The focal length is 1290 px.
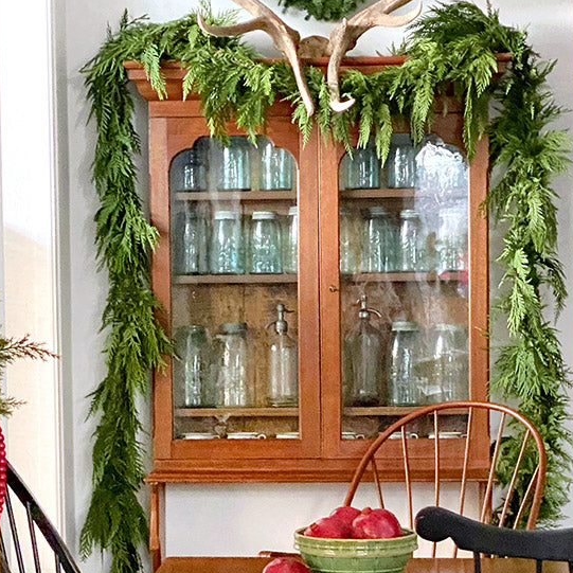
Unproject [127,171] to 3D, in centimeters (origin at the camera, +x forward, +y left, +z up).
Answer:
(354, 44, 32)

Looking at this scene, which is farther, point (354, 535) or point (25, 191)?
point (25, 191)

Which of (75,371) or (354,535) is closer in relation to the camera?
(354,535)

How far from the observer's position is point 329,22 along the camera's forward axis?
3641 mm

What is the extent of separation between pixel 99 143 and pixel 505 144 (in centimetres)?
111

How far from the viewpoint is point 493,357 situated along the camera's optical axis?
3.58 meters

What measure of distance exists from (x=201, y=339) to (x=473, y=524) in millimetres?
1938

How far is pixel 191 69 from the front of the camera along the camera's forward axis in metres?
3.38

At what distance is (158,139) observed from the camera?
139 inches

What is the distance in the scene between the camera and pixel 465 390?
11.6ft

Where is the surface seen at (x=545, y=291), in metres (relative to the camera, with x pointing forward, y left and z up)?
(3.58, -0.72, -0.01)

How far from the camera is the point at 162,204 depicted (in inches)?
139

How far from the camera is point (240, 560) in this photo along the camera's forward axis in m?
2.80

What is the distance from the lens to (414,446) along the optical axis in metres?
3.47

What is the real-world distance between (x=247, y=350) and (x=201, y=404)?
0.20 m

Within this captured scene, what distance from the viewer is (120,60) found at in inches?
138

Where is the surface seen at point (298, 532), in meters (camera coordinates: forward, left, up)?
(2.42, -0.02, -0.46)

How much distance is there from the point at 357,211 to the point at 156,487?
948 millimetres

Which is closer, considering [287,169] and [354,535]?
[354,535]

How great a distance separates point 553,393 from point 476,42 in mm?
958

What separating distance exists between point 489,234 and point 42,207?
1.24 meters
